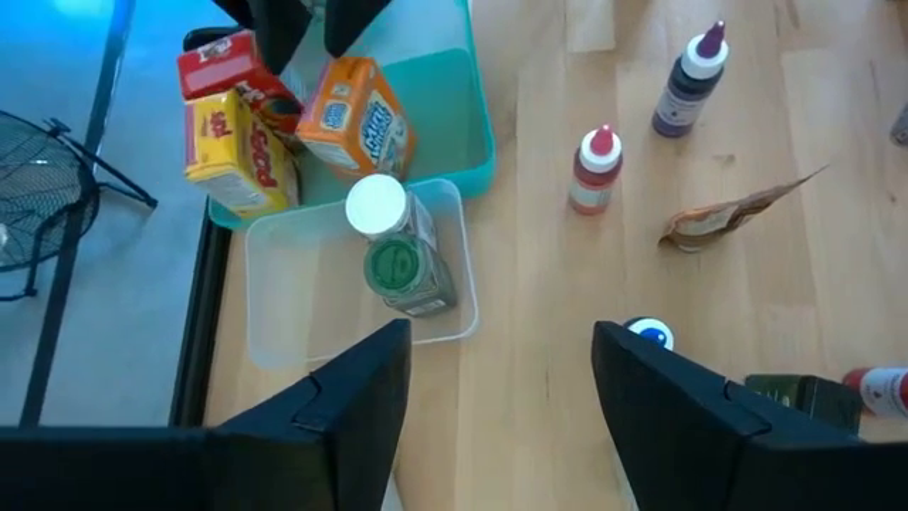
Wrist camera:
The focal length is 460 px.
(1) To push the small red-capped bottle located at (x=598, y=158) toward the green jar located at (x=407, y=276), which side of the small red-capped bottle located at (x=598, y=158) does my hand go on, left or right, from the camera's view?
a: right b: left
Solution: a
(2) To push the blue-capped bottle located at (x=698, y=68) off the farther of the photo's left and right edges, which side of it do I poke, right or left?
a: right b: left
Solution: a
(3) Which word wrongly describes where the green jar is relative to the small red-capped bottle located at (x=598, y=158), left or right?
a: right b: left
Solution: a
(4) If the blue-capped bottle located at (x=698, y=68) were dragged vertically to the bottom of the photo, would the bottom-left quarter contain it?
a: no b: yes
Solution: a
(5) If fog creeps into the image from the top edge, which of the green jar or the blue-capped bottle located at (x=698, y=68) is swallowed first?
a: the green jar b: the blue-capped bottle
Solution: b
